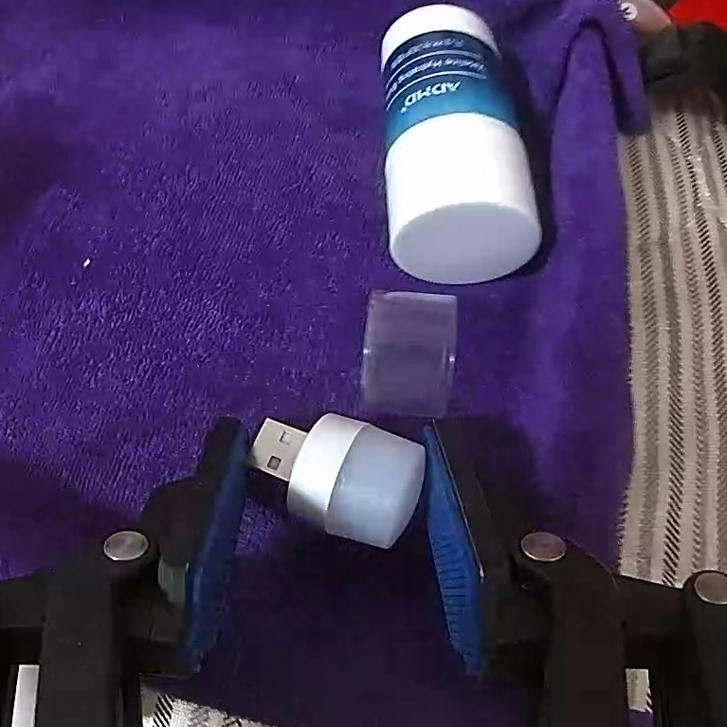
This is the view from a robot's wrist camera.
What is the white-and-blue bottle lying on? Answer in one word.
Towel
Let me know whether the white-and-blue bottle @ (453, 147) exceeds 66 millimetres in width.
Nope
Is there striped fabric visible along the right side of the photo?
Yes, there is.
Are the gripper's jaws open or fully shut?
The gripper's jaws are open.
